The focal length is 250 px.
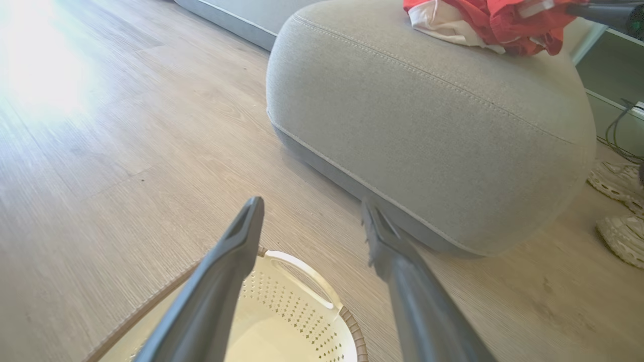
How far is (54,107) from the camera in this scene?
2.120 feet

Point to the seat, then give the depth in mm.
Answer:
[427,136], 373 mm

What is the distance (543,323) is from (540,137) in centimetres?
43.2

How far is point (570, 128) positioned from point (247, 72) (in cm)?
95.7

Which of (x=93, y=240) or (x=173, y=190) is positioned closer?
(x=93, y=240)

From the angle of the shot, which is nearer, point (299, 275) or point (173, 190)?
point (299, 275)

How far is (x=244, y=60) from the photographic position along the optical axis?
1.026m

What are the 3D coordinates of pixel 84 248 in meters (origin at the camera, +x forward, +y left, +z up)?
(0.426, 0.421, -0.135)

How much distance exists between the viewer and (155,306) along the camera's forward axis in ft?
0.855

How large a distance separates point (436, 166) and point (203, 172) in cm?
50.8

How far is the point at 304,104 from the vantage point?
48.5cm

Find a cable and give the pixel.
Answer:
(614, 136)

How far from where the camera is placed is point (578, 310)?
0.509 m

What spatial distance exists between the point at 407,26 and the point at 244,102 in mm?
576

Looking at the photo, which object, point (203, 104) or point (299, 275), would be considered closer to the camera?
point (299, 275)

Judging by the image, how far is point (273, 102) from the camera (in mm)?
541

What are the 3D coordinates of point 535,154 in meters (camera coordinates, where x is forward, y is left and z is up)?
(0.313, -0.284, 0.025)

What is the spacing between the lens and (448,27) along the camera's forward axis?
368 millimetres

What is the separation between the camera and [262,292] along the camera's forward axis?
38.0 cm

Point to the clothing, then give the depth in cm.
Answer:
[497, 22], 33.9 cm
